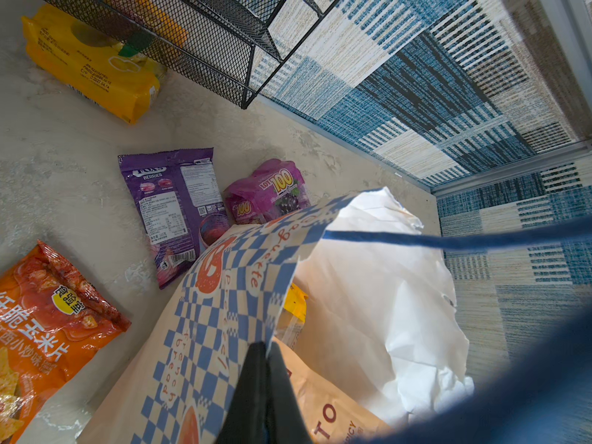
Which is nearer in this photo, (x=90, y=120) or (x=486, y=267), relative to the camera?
(x=90, y=120)

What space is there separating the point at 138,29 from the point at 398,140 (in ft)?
2.053

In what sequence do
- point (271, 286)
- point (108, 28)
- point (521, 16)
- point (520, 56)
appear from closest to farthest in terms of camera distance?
1. point (271, 286)
2. point (108, 28)
3. point (521, 16)
4. point (520, 56)

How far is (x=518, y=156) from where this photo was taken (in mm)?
775

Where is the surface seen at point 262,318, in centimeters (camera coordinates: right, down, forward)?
(-1.4, 3.5, 9.6)

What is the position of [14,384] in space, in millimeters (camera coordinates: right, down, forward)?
(-258, 141, 198)

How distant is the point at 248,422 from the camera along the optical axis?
0.061m

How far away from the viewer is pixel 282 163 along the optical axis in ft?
1.460

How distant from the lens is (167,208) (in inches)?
12.51

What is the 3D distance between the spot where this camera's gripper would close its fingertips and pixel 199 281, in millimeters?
99

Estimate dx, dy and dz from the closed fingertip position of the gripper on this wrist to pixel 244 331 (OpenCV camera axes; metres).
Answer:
(-0.008, -0.005, 0.009)

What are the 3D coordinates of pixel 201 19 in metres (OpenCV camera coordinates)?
(-0.147, -0.294, 0.359)

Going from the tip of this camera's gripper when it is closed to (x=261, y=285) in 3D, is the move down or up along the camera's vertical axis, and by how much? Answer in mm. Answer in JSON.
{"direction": "up", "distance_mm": 23}

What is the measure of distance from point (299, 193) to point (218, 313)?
31.7 centimetres

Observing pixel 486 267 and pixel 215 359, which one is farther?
pixel 486 267

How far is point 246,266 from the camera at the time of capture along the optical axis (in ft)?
0.408

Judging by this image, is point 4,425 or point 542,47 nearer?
point 4,425

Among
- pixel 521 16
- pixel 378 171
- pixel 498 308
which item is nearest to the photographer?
pixel 521 16

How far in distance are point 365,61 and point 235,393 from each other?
547 mm

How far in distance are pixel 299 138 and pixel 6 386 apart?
54.6 cm

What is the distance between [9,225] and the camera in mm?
234

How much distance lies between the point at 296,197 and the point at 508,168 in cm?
72.8

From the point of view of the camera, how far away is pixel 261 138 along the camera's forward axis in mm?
484

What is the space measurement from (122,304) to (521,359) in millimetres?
924

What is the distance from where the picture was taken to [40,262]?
23.0 cm

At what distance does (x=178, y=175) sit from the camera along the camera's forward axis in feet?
1.115

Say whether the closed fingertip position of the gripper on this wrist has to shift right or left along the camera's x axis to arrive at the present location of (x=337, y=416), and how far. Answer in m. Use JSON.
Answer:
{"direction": "right", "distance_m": 0.048}
